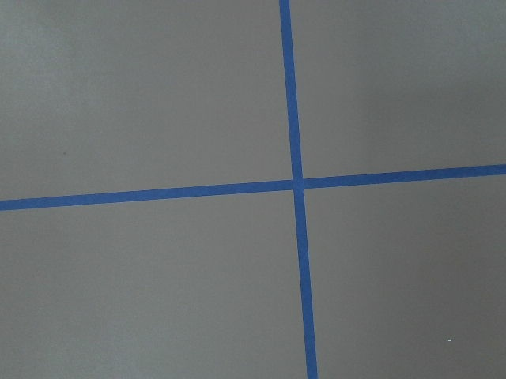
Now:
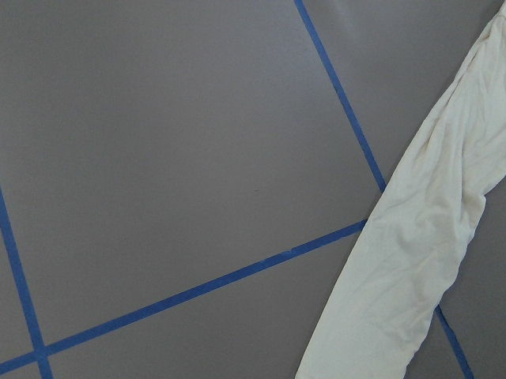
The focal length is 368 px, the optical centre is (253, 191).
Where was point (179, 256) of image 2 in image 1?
[458, 129]
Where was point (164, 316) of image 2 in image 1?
[426, 186]
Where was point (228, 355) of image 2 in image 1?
[481, 246]
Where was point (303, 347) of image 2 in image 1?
out of view
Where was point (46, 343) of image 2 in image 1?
[304, 176]
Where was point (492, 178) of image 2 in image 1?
out of view
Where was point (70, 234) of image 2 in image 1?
[350, 73]
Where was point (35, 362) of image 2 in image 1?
[291, 191]
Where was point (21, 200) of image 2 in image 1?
[308, 24]
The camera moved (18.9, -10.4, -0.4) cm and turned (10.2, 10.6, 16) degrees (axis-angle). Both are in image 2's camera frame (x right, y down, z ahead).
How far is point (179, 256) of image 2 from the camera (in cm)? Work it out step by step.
Match in image 1: (458, 129)
Lens distortion: small
Without the rotation = (458, 129) rotated by (-10.2, -10.6, -16) degrees = (360, 157)
Parallax in x = 360 - 179 = 181 px
Pixels from centre = 360 - 253 = 107 px
Depth = (focal length * move right - pixels from centre * move ahead) / parallax = (368 * 18.9 - 107 * (-0.4)) / 181 = (6955.2 - (-42.8)) / 181 = 6998 / 181 = 38.7 cm
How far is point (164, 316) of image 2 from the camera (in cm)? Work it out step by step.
Match in image 1: (426, 186)
Lens distortion: small
Without the rotation = (426, 186) rotated by (-10.2, -10.6, -16) degrees = (351, 214)
Parallax in x = 351 - 164 = 187 px
Pixels from centre = 351 - 253 = 98 px
Depth = (focal length * move right - pixels from centre * move ahead) / parallax = (368 * 18.9 - 98 * (-0.4)) / 187 = (6955.2 - (-39.2)) / 187 = 6994.4 / 187 = 37.4 cm
